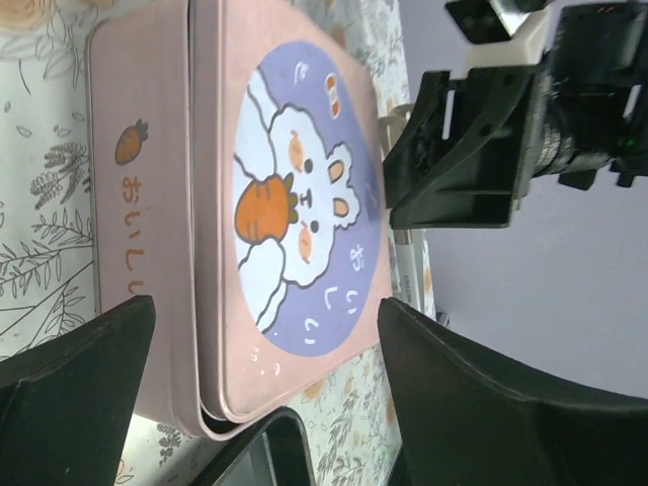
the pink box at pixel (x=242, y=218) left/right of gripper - Left
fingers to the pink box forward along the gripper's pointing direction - 4.1 cm
